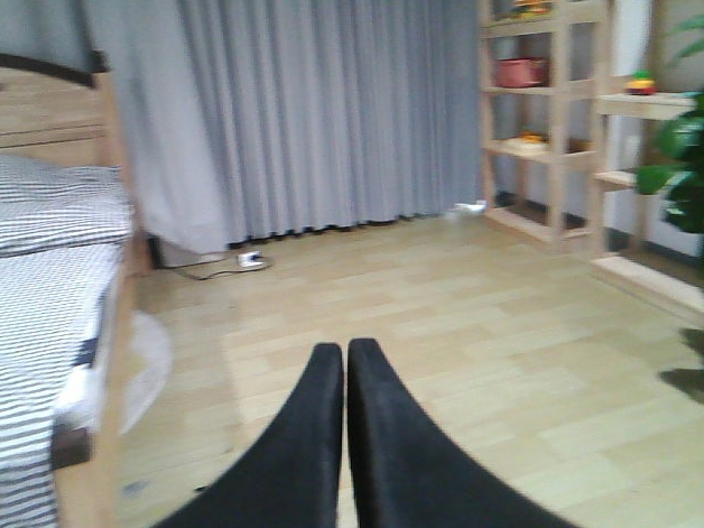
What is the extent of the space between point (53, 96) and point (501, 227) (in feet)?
7.941

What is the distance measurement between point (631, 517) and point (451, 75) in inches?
107.82

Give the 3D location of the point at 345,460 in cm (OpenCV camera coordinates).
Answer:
(-1.3, 41.5, 120.0)

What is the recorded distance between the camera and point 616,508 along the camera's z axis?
1.342m

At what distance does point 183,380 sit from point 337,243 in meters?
1.479

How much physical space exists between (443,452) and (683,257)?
2.850 metres

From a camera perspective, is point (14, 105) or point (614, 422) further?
point (14, 105)

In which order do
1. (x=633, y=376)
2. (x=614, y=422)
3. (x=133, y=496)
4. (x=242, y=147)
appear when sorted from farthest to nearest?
(x=242, y=147) → (x=633, y=376) → (x=614, y=422) → (x=133, y=496)

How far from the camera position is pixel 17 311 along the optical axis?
138.7cm

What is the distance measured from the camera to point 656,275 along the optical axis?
7.907ft

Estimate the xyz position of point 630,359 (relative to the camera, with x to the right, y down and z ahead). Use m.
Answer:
(0.948, 0.323, 1.941)

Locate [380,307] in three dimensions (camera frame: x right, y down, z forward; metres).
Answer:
(0.125, 0.189, 2.417)

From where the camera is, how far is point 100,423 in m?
1.065

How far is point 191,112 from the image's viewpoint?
9.318ft

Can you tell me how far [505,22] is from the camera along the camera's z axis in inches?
117.51

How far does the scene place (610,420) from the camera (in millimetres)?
1640

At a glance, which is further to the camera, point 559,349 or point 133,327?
point 133,327

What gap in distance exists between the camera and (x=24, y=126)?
252.4cm

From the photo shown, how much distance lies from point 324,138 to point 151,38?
1064mm

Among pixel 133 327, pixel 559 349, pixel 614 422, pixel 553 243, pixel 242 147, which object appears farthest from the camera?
pixel 242 147

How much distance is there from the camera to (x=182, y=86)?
9.164ft

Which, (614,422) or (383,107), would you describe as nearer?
(614,422)

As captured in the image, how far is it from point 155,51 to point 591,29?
82.55 inches
